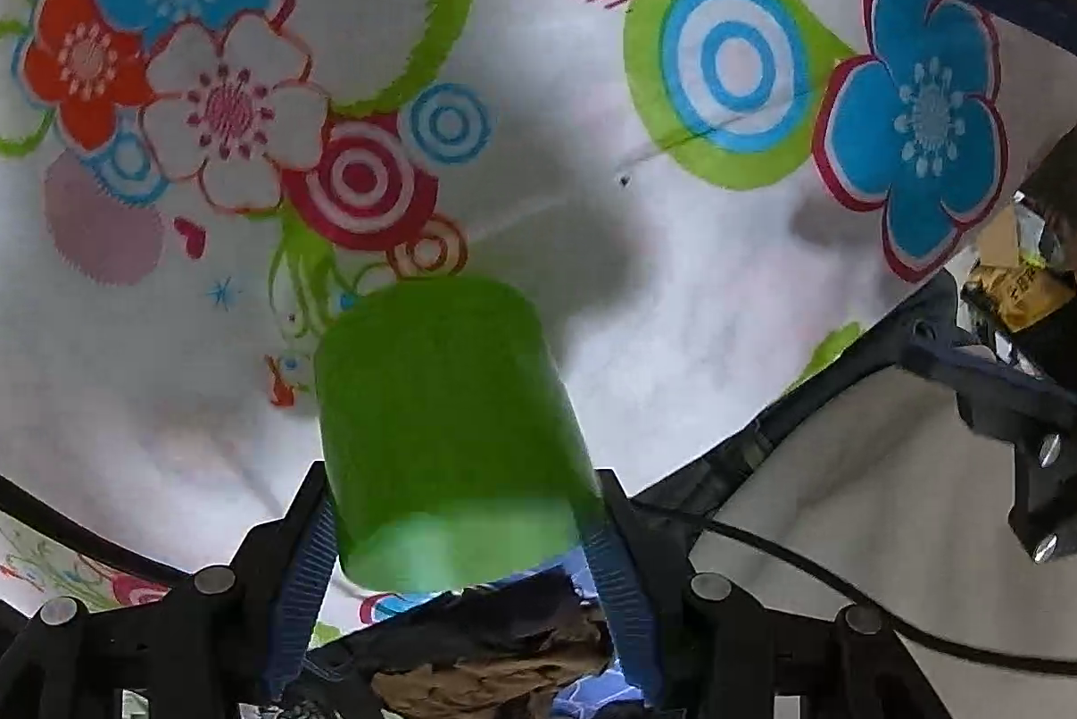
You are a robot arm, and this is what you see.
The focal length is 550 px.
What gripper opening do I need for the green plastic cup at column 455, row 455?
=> approximately 4.9 cm
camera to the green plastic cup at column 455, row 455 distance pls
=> approximately 8.8 cm
